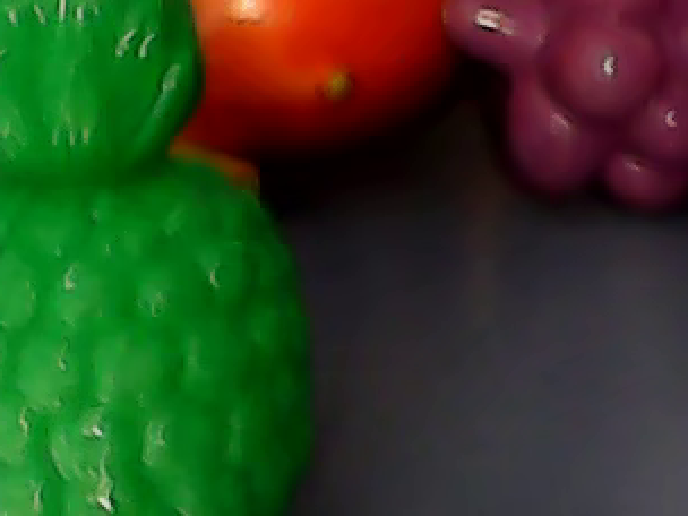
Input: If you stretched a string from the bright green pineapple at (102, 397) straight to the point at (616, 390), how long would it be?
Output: 0.093 meters
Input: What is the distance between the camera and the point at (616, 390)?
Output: 0.217 meters
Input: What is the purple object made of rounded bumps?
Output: A bunch of toy grapes
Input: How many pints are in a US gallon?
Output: There are 8 pints in a US gallon.
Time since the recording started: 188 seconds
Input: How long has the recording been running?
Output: 188 seconds
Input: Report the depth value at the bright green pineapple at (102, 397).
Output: 0.150 meters
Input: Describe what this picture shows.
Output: A close-up of shiny toy-like fruit on a dark grey surface, with a green pineapple shape at left, a round orange-red item at the top and a purple bunch of grapes at top right.
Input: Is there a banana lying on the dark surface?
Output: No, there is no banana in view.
